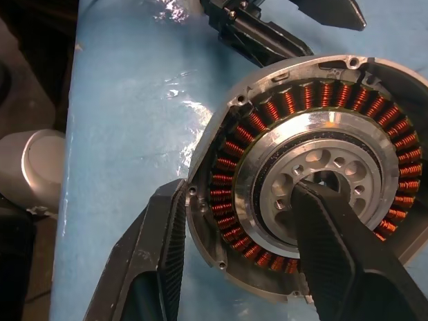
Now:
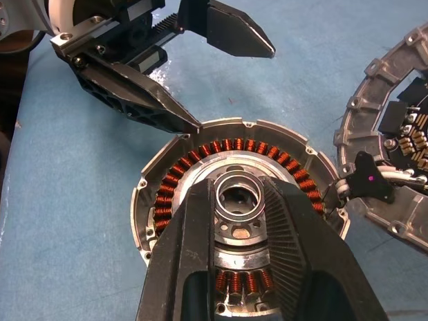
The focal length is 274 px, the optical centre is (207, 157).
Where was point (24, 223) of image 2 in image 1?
[94, 137]
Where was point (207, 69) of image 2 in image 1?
hidden
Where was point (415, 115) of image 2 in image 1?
out of view
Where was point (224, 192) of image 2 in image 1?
hidden
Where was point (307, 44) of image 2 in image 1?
hidden
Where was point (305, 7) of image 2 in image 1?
out of view
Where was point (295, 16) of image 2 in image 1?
out of view
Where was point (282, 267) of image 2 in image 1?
on the gripper
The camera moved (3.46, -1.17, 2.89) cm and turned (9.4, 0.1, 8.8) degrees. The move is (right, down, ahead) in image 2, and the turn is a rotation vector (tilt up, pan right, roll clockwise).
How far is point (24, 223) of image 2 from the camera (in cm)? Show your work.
Same point in image 1: (94, 137)
Lens distortion: small
With the camera's turn undone = (94, 137) rotated by (-9.4, -0.1, -8.8) degrees = (94, 200)
Parallax in x = 94 - 24 = 70 px
Pixels from centre = 94 - 207 = -113 px
Depth = (focal length * move right - pixels from centre * move ahead) / parallax = (274 * 3.46 - (-113) * 2.89) / 70 = (948.04 - (-326.57)) / 70 = 1274.61 / 70 = 18.2 cm
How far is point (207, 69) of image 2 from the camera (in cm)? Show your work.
Same point in image 1: hidden, so can't triangulate
Depth ≈ 25.5 cm
